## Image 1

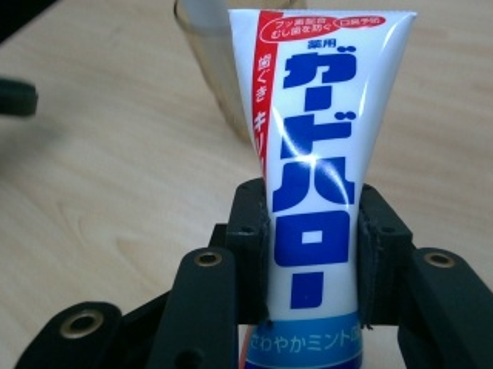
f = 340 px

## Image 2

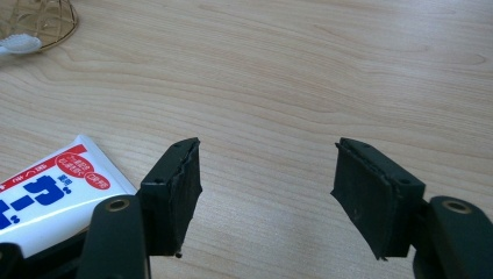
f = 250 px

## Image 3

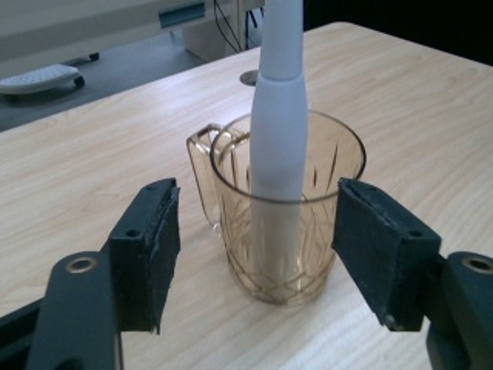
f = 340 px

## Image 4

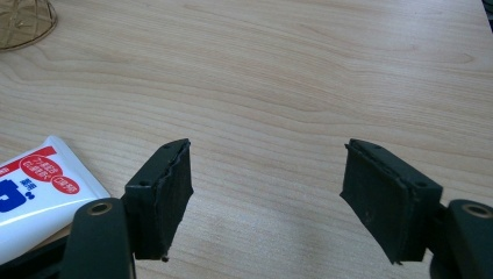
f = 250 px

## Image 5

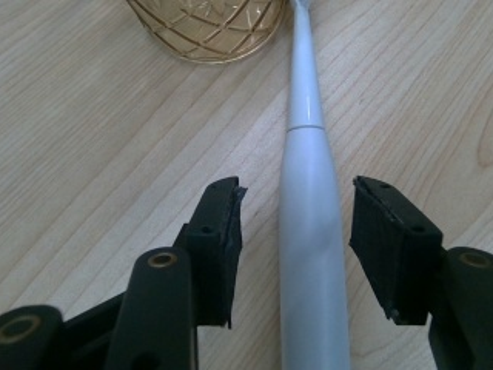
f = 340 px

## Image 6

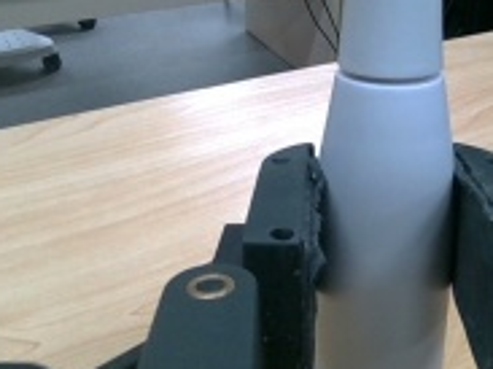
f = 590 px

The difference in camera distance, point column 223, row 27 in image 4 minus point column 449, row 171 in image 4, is 8.0 cm.
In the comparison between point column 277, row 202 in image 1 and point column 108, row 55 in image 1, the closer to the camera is point column 277, row 202 in image 1.
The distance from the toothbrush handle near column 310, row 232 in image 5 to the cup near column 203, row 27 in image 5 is 9.0 cm.
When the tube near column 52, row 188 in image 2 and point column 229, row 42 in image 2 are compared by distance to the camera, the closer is the tube near column 52, row 188 in image 2.
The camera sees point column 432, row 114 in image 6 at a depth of 8.9 cm.
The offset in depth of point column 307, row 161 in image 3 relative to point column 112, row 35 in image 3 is -101.2 cm.
